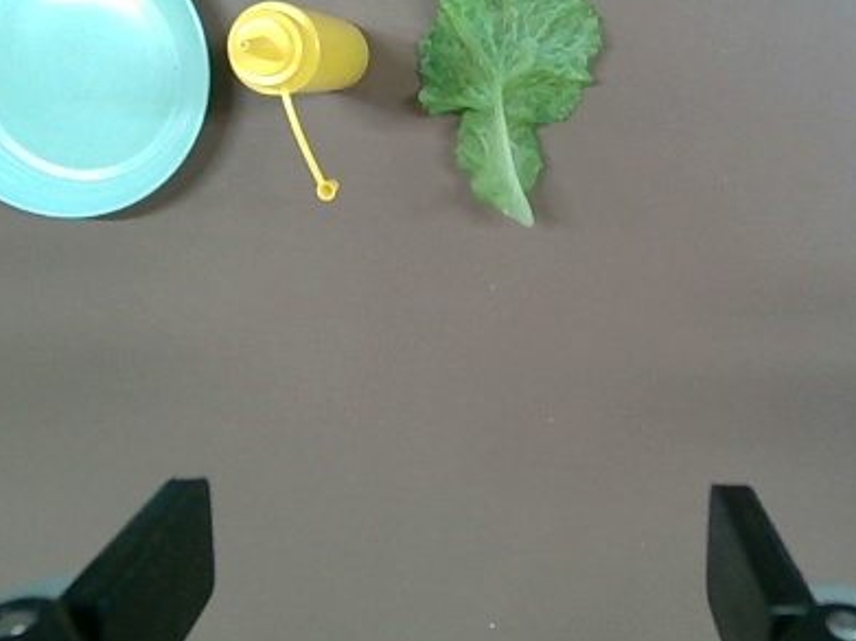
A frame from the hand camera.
fingertip move to the lettuce leaf seen at (x=511, y=44):
right 0.6 centimetres, up 11.2 centimetres, forward 40.0 centimetres
